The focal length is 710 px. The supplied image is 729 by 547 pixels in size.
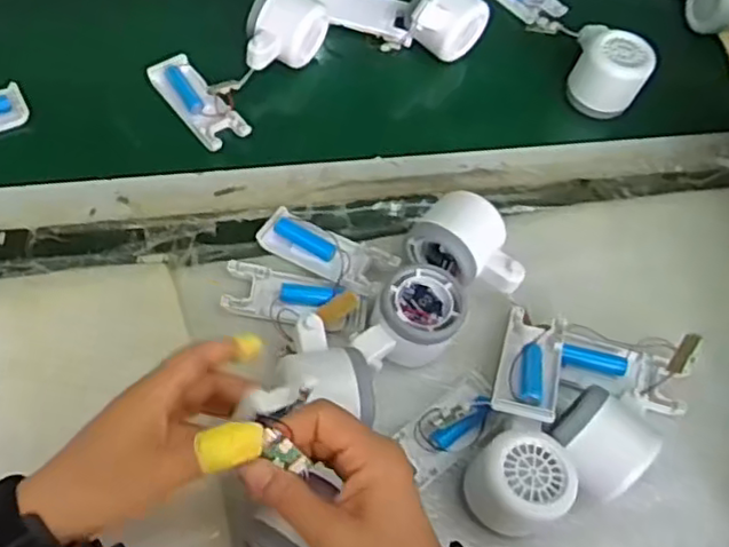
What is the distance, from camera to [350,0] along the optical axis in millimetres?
691

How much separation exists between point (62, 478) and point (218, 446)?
0.08 m

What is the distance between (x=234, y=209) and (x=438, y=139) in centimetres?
24.0

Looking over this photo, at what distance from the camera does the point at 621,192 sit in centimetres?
63.5

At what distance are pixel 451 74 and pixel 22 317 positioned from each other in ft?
1.51

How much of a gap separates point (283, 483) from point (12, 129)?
0.40m

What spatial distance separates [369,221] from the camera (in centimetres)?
58.6

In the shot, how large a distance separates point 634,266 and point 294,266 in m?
0.26

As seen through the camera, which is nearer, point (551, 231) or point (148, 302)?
point (148, 302)

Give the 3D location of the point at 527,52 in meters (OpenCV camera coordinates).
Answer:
(0.148, -0.207, 0.722)

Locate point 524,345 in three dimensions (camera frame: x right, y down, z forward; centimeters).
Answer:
(10.8, 5.1, 51.4)

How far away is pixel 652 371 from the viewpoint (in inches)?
21.26

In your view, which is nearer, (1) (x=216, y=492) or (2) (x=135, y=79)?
(1) (x=216, y=492)

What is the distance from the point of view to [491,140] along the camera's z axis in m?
0.71

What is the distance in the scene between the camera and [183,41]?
63.9 cm

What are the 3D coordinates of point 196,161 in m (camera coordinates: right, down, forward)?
(-0.141, -0.092, 0.587)

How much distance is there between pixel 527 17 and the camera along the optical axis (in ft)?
2.41

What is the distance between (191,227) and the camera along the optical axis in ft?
1.80

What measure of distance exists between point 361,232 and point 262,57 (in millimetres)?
178

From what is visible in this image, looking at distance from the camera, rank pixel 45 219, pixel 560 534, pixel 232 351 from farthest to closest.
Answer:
1. pixel 45 219
2. pixel 560 534
3. pixel 232 351

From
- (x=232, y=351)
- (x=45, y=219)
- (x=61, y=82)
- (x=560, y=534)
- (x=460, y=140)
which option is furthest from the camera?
(x=460, y=140)

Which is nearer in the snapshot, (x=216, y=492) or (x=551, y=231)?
(x=216, y=492)

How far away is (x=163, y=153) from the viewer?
587 millimetres
